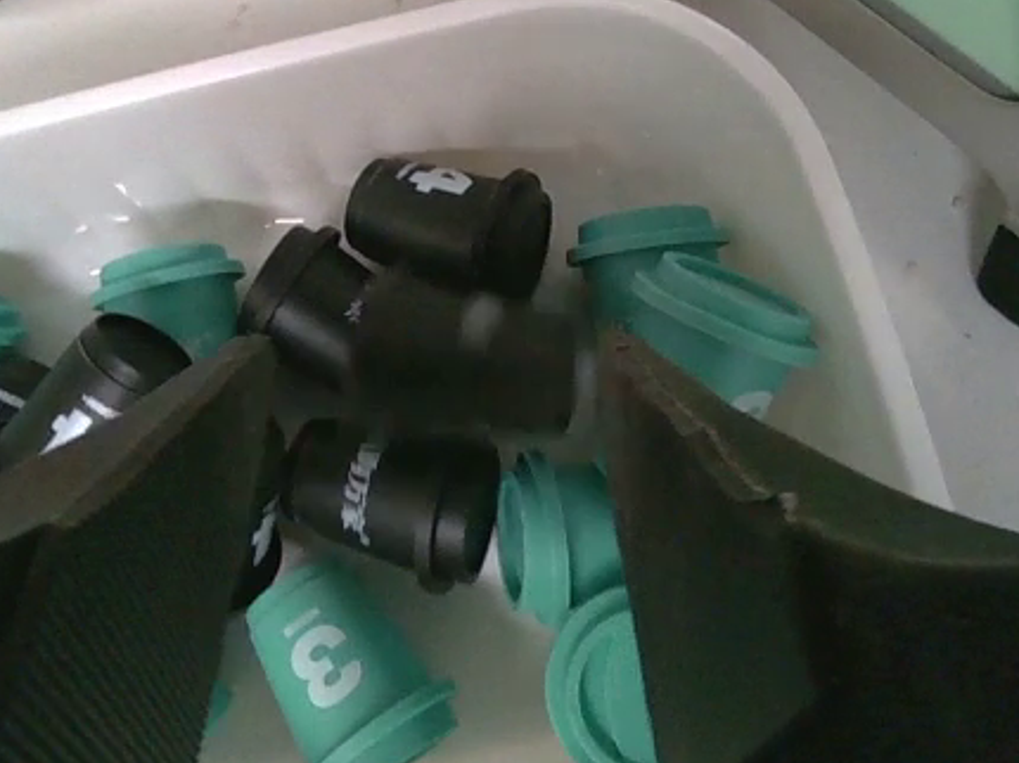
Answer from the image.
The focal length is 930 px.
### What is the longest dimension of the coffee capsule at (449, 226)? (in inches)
1.9 inches

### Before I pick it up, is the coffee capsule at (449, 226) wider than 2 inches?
No

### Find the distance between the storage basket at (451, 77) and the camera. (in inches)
7.8 inches

